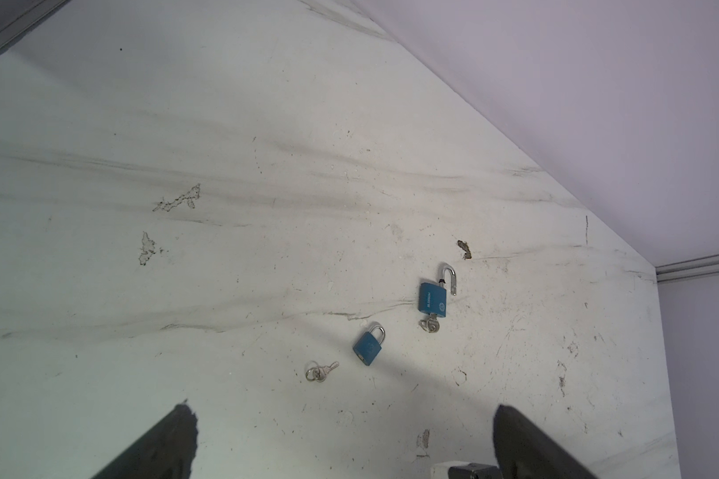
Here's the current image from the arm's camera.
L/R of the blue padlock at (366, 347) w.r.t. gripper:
Right.
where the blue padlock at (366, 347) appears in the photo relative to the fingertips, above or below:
Above.
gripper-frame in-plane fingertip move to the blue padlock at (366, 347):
Right by 1 in / down by 6 in.
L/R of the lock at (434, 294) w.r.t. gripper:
Right.
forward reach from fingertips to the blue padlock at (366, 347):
7 in.
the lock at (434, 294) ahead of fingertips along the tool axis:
10 in.
